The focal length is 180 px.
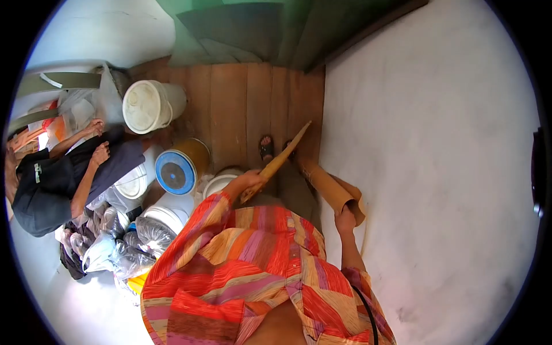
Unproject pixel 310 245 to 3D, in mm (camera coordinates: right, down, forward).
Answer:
(95, 197, 444)

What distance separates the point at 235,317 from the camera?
0.427 feet

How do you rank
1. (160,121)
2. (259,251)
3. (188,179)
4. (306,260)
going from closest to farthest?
1. (259,251)
2. (306,260)
3. (160,121)
4. (188,179)

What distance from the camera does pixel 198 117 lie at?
3.698 ft

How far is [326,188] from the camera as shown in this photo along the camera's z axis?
2.569 feet

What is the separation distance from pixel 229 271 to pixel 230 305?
63 mm

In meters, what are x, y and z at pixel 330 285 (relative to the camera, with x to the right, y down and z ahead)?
(0.086, 0.176, 0.227)

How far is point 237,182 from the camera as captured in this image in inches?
21.44

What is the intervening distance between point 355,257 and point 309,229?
179 millimetres

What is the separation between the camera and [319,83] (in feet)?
3.50

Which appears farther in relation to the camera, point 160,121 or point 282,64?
point 282,64

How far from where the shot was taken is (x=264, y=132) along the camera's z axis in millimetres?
1178

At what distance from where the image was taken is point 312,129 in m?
1.17

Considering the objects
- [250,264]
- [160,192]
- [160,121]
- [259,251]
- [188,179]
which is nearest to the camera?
[250,264]

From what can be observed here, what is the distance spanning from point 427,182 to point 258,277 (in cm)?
45.6

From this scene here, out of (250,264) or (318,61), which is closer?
(250,264)

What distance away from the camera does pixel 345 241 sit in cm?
50.8

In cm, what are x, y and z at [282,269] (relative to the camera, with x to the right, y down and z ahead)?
(1.0, 14.5, 23.8)

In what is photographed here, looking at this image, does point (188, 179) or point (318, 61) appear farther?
point (188, 179)

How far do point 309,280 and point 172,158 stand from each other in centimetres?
97.6

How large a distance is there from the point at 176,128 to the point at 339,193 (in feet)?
3.83

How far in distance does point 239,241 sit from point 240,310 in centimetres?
13.6

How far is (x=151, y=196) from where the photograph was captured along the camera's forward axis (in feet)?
4.44
